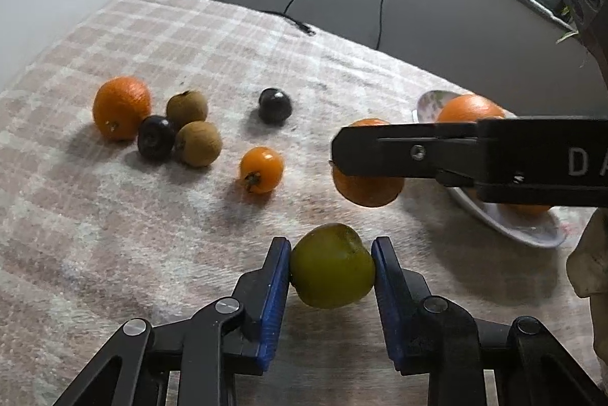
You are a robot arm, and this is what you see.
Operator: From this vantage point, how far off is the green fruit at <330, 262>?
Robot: approximately 4.1 inches
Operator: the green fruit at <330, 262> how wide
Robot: approximately 1.2 inches
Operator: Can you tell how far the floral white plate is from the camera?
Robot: approximately 8.1 inches
